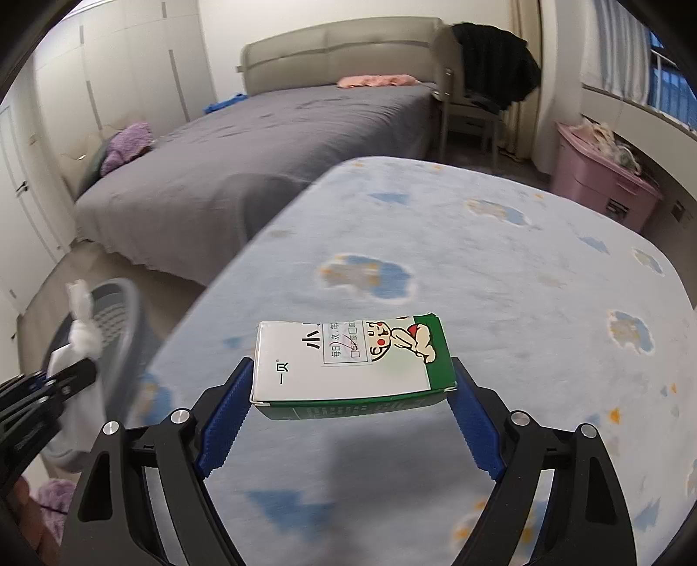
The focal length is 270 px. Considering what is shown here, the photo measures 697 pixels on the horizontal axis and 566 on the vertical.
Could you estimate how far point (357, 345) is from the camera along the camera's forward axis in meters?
0.105

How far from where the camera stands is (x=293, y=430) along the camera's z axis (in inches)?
6.11

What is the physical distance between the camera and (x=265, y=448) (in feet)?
0.484

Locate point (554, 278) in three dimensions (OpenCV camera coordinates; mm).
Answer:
(209, -19, 216)

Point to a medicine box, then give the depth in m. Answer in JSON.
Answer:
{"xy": [349, 362], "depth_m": 0.100}

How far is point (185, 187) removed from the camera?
0.416m

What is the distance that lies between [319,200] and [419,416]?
0.948 ft

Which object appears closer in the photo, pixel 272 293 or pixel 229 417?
pixel 229 417

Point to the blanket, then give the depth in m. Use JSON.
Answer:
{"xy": [501, 261], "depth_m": 0.237}

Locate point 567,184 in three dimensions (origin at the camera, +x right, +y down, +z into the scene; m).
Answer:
(1.001, -0.517, 0.847)

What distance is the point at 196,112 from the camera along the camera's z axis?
2.071 m

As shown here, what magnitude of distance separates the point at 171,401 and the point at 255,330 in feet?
0.317

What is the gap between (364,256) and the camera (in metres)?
0.257

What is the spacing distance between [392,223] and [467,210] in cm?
10.2

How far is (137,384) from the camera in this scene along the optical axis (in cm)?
17.7

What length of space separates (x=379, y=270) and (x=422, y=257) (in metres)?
0.045

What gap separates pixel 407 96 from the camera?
0.970m

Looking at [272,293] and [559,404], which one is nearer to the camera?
[559,404]

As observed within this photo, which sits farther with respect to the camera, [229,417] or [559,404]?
[559,404]
